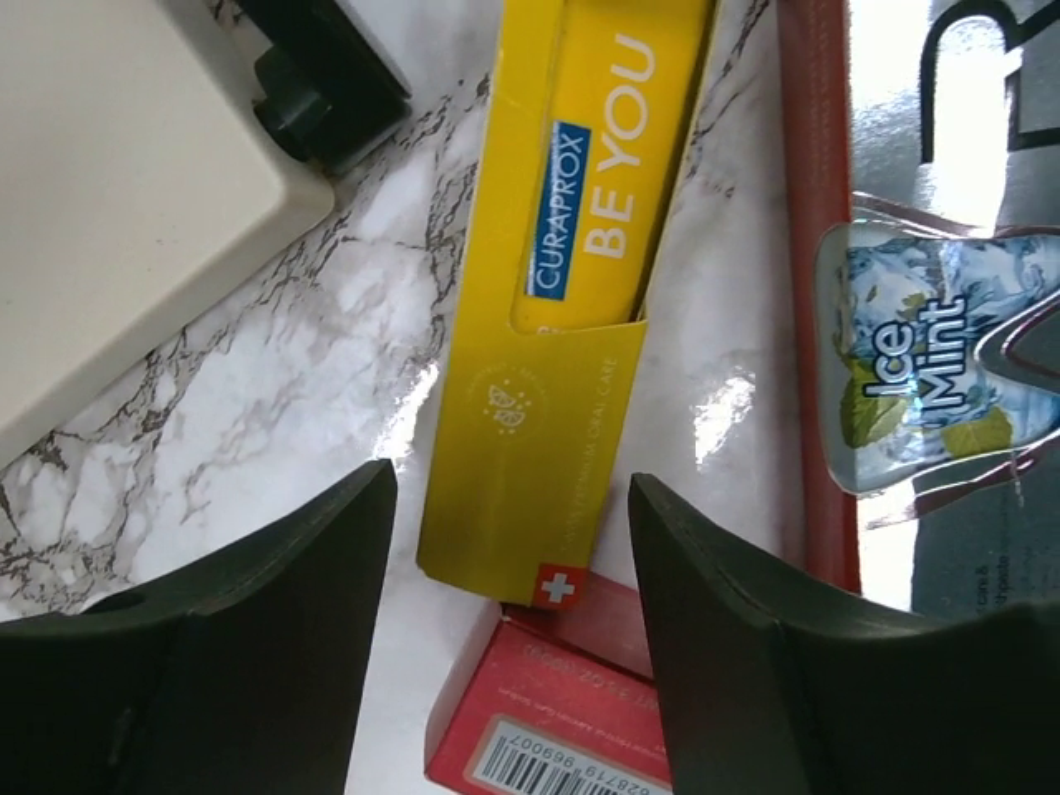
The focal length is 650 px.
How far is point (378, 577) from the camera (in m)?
0.135
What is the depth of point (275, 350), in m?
0.163
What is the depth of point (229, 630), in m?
0.073
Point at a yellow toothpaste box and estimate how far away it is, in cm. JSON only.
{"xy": [598, 78], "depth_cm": 11.6}
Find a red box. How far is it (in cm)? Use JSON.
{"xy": [547, 711], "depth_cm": 13.7}
